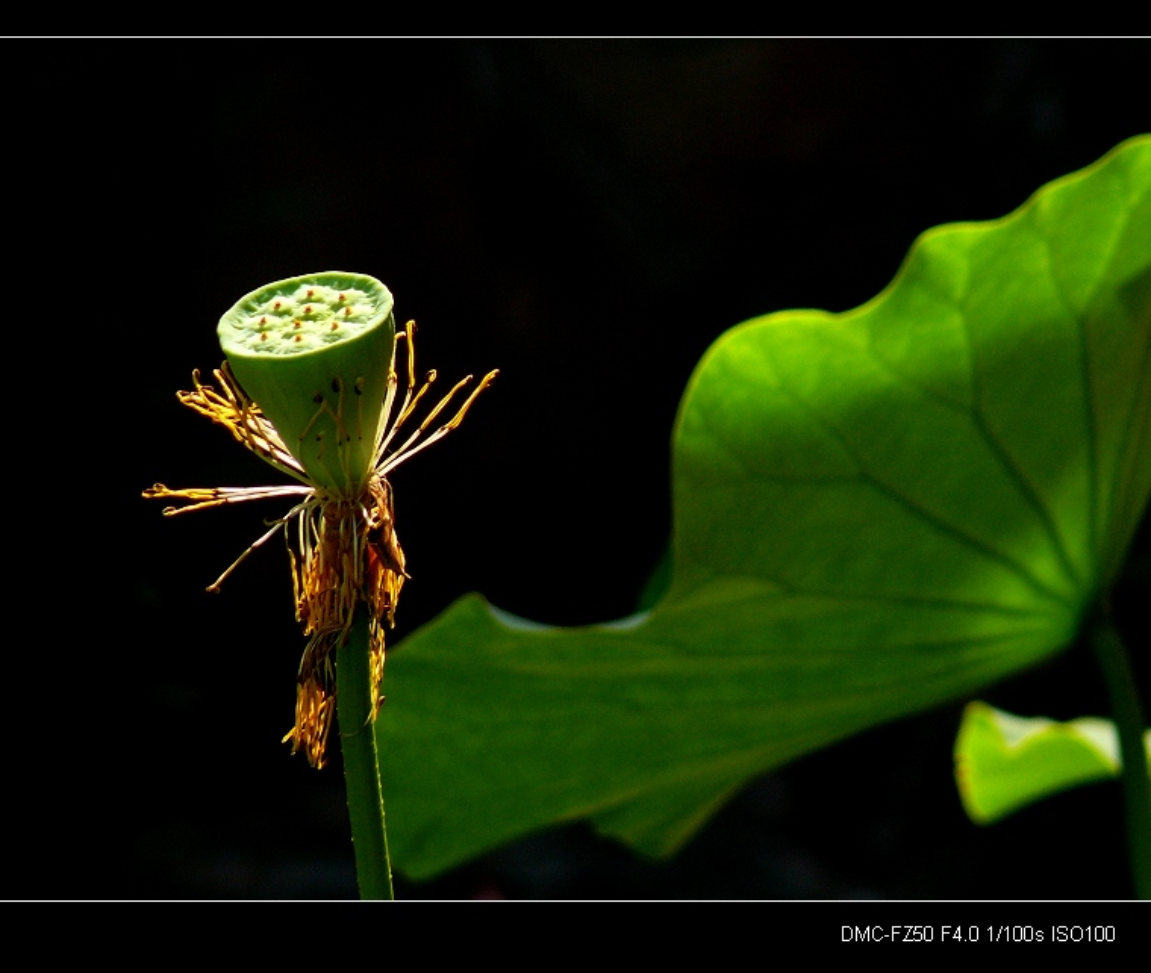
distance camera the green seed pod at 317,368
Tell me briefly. It's 58.3 cm away.
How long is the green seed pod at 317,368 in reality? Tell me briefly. Around 7.3 cm, longest side.
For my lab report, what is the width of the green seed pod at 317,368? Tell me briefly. 5.0 cm wide.
